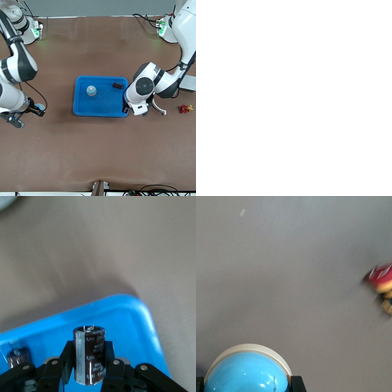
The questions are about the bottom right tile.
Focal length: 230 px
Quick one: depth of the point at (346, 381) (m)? 0.378 m
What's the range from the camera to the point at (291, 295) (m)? 0.336 m
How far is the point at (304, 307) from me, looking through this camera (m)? 0.342 m
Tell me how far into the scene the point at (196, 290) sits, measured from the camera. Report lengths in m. 0.313 m
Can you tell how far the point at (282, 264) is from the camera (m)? 0.325 m
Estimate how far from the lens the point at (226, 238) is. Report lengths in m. 0.306 m
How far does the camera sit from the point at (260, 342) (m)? 0.343 m
